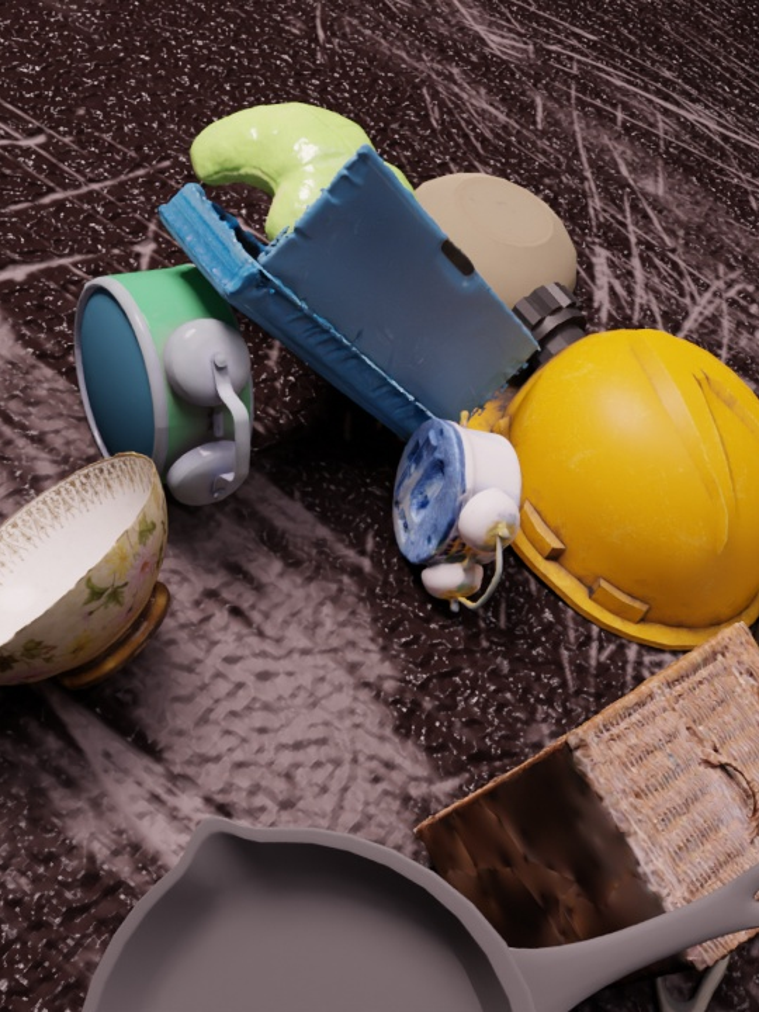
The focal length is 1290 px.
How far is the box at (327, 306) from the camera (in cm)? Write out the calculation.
Endpoints: (193, 183), (407, 438)
Actual size ≈ 19.7 cm
Size in pixels = √((407 - 193)² + (438 - 183)²) = 333 px
Distance = focal length × actual size / size in pixels = 1290 × 19.7 / 333 = 76.3 cm
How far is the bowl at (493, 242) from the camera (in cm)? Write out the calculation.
Endpoints: (467, 172), (569, 291)
Actual size ≈ 12.2 cm
Size in pixels = √((569 - 467)² + (291 - 172)²) = 157 px
Distance = focal length × actual size / size in pixels = 1290 × 12.2 / 157 = 100.2 cm
